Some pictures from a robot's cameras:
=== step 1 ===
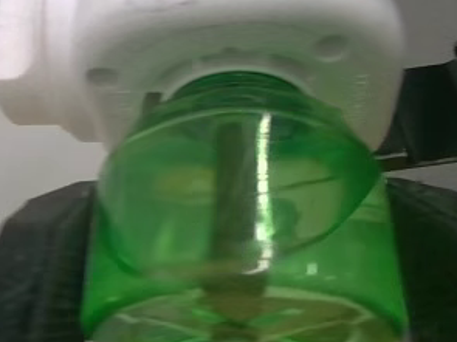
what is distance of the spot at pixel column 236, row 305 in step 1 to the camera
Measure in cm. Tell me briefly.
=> Around 7.3 cm.
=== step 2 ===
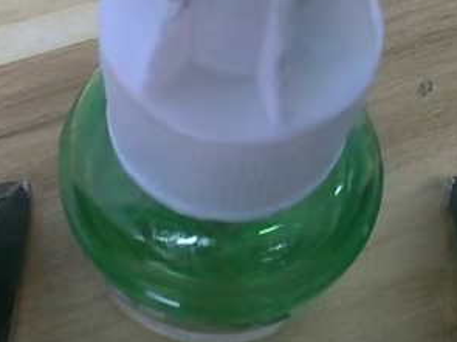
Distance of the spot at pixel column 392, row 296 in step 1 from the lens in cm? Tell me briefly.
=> Around 7.6 cm.
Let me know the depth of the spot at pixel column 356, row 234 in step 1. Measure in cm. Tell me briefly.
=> About 7.5 cm.
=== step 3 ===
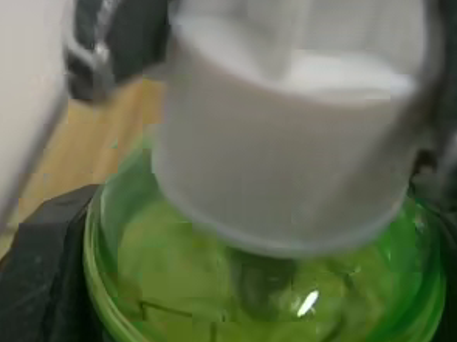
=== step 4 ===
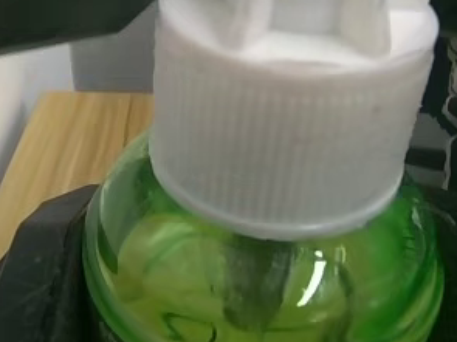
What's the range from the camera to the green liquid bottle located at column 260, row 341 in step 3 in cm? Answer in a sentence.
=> That's 6.3 cm.
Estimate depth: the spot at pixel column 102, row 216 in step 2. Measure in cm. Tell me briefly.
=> Maybe 8.0 cm.
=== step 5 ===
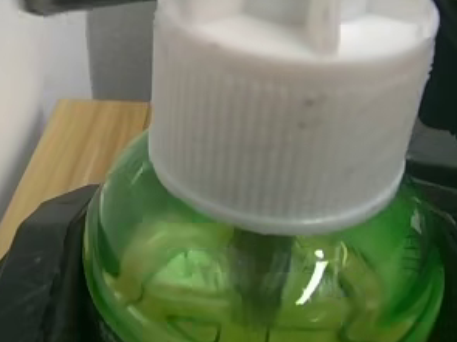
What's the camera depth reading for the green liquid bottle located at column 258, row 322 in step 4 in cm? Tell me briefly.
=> Maybe 6.0 cm.
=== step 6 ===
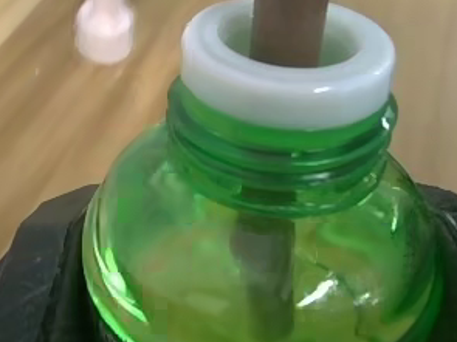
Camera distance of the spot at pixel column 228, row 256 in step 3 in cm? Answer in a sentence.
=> It's 6.3 cm away.
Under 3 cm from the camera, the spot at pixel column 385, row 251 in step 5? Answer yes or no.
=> No
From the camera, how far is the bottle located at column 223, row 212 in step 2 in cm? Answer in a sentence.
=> I'd say 6.5 cm.
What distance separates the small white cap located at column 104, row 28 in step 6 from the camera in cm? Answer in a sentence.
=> It's 28.7 cm away.
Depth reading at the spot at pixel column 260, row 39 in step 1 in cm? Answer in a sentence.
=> I'd estimate 8.3 cm.
